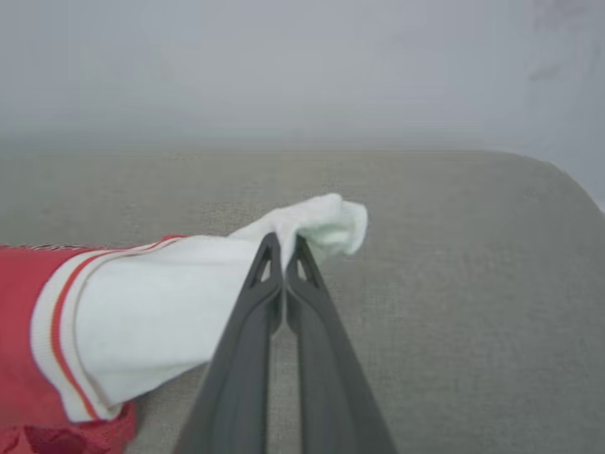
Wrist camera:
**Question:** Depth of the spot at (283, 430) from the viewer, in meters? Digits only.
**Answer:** 0.204

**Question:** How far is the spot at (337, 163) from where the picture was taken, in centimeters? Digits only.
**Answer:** 36.6

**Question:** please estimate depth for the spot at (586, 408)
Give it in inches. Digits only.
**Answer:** 8.7

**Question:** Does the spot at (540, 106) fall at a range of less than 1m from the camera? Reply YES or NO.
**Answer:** YES

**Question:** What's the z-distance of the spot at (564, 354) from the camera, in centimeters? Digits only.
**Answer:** 24.2

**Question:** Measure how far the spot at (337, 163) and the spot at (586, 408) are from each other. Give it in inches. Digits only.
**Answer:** 11.8

